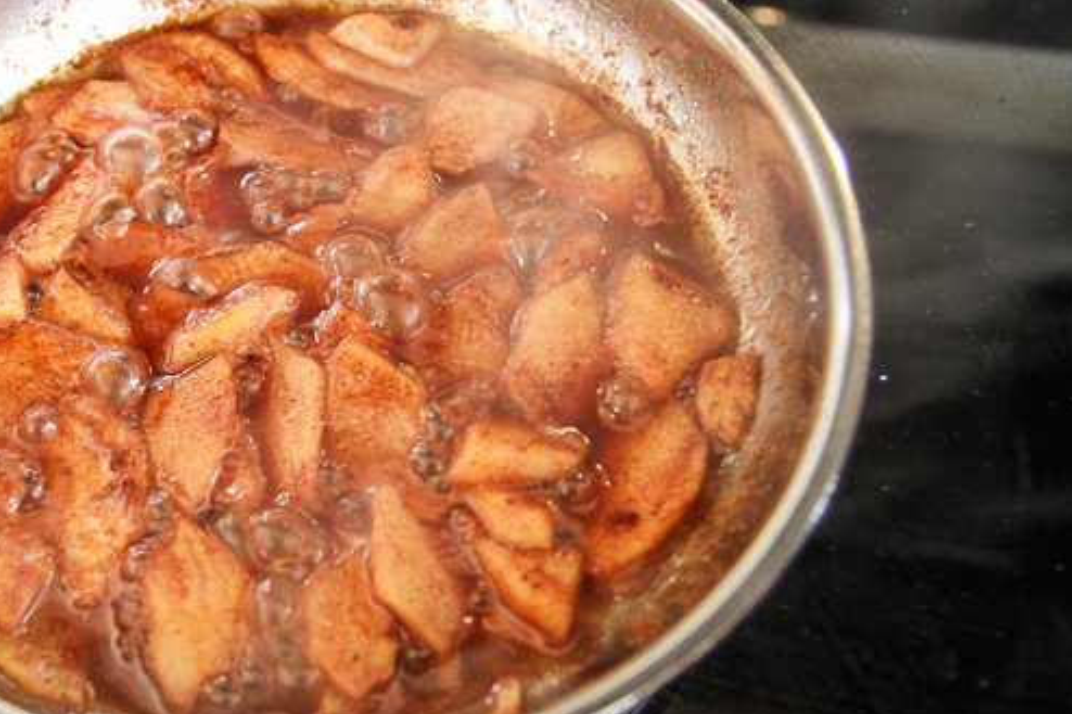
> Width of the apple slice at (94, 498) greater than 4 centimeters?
No
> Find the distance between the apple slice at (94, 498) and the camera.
16.5 inches
